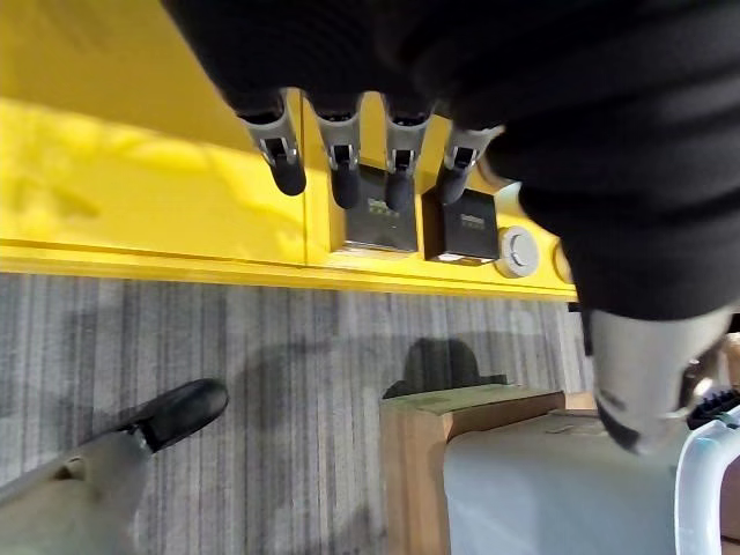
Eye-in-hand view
Prompt: The surface at (635, 346) is how far from the camera? I need it in inches.
Response: Around 2.6 inches.

Prompt: Find the depth of the surface at (309, 509). I need it in inches.
Response: It's roughly 23.5 inches from the lens.

Prompt: camera to the surface at (513, 412) distance pls
I need it in inches.
Response: 21.8 inches from the camera.

Prompt: Okay, the surface at (44, 419) versus the surface at (645, 431): which one's closer to the camera?
Response: Closer: the surface at (645, 431)

Prompt: How far apart are the surface at (645, 431) and the surface at (635, 346) in real space, point to point? I need it in inches.
Response: roughly 1.0 inches

Prompt: How far into the scene is the surface at (367, 232), counting from the camera? I need it in inches.
Response: 16.7 inches from the camera.

Prompt: The surface at (14, 323) — depth? I need it in inches.
Response: The surface at (14, 323) sits about 18.3 inches away.

